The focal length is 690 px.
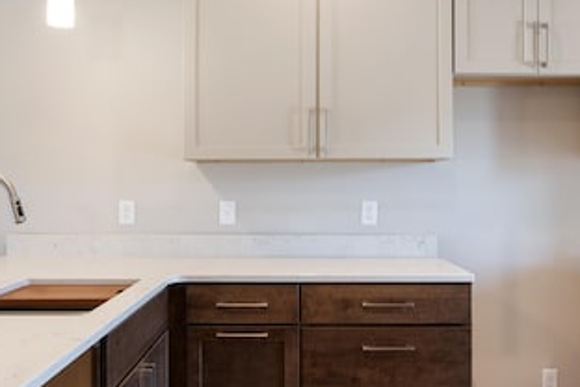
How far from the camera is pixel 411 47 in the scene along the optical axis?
110 inches

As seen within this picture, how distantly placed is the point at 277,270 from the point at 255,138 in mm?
558

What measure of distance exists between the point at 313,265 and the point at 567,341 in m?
1.31

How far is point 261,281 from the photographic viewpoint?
2579 mm

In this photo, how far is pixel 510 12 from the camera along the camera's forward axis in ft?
9.11

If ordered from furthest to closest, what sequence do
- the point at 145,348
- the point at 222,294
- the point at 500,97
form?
the point at 500,97 > the point at 222,294 > the point at 145,348

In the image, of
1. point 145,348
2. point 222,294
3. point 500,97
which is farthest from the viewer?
point 500,97

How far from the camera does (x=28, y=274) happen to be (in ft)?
8.61

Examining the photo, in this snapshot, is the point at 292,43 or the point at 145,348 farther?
the point at 292,43

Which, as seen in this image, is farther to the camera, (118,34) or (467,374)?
(118,34)

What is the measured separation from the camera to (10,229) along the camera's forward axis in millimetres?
3225

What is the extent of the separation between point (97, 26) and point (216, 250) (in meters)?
1.15

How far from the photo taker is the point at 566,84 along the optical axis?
10.1ft

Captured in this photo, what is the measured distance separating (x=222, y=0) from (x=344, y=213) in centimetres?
108

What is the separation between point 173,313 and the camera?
2587 mm

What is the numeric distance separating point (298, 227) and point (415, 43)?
0.98 meters

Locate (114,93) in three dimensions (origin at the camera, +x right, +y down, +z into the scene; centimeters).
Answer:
(-80, -45, 320)

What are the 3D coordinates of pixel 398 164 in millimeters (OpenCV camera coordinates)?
(504, -133, 3145)

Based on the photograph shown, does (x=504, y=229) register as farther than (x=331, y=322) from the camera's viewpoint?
Yes

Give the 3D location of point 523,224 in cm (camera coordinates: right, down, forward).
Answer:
(109, 14, 314)

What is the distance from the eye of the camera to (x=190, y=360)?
2.58 metres

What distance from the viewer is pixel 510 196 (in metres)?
3.14

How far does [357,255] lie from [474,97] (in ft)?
2.98
